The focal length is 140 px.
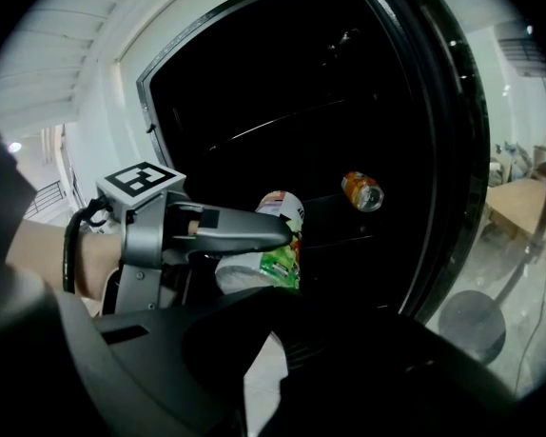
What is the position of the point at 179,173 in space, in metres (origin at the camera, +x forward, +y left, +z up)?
(0.122, 0.091, 0.043)

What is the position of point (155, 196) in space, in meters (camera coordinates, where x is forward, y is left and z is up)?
(0.089, 0.088, 0.016)

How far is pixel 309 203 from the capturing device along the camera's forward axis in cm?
41.8

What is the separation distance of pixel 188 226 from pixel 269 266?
0.237ft

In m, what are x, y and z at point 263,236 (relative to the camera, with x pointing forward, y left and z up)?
(0.108, 0.007, -0.014)

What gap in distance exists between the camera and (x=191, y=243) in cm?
9.5

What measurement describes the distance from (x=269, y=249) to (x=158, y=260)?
0.266ft

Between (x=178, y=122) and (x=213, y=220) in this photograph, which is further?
(x=178, y=122)

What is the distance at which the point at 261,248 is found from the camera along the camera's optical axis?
0.369ft

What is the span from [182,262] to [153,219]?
0.046m

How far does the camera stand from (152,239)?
7.4cm

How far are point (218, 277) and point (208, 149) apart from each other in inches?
9.90

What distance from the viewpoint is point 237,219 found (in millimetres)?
109

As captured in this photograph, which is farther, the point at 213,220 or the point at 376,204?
the point at 376,204

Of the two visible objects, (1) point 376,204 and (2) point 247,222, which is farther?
(1) point 376,204

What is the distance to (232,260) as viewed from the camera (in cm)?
11.0

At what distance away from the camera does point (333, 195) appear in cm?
39.0

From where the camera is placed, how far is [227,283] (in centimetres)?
11.3

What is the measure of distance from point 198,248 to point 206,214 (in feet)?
0.085

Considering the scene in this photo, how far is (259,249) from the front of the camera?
113 mm

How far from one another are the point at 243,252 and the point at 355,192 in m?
0.235
